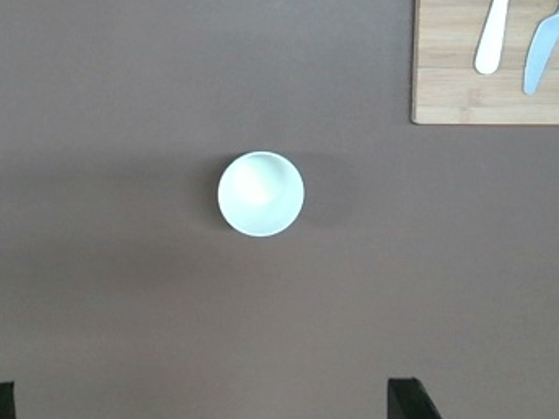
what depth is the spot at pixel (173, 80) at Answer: 61.6 cm.
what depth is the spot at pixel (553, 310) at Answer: 68.8 cm.
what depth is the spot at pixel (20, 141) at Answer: 62.0 cm.
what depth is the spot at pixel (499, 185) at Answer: 65.6 cm.
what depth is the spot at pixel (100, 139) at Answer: 62.4 cm.
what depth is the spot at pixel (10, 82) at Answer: 60.7 cm.
